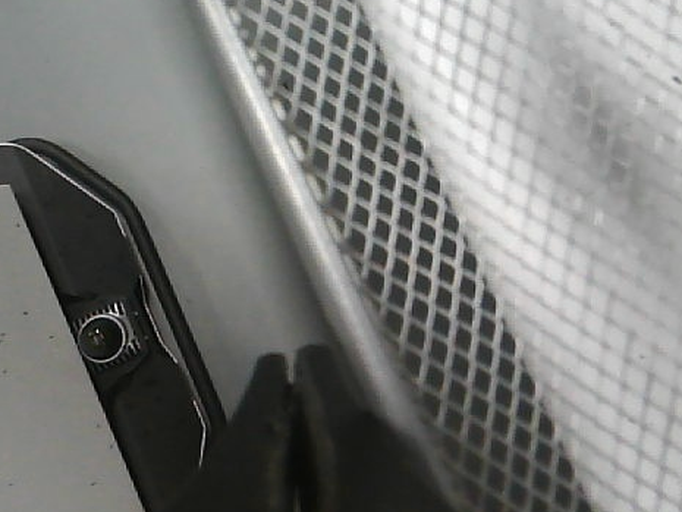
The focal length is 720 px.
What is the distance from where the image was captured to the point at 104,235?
0.82 m

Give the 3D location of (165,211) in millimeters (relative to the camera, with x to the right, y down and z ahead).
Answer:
(-235, -58, 949)

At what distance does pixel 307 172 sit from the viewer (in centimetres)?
20.8

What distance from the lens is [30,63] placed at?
2.826ft

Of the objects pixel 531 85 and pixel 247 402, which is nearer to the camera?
pixel 247 402

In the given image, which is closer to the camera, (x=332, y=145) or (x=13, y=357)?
(x=332, y=145)

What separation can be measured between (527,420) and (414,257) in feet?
0.17

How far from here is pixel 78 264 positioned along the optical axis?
770mm

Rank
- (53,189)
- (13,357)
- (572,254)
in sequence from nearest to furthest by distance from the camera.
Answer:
(572,254)
(13,357)
(53,189)

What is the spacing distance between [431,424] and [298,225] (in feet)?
0.22

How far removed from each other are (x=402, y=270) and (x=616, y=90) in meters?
0.08

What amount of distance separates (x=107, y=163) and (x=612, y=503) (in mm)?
852

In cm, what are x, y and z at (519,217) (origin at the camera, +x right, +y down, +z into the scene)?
(4.9, -1.1, 20.2)

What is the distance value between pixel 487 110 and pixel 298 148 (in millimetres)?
54

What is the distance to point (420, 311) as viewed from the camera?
205 mm

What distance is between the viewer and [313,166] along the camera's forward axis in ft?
0.68

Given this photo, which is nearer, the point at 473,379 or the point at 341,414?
the point at 341,414

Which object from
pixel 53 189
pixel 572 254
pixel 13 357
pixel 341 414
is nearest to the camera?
pixel 341 414

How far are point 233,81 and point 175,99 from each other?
0.77 m

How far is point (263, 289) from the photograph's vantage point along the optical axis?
951 millimetres

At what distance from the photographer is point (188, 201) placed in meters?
0.95

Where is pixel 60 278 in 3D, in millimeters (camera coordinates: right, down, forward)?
(-294, 23, 745)

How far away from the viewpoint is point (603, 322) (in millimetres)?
202
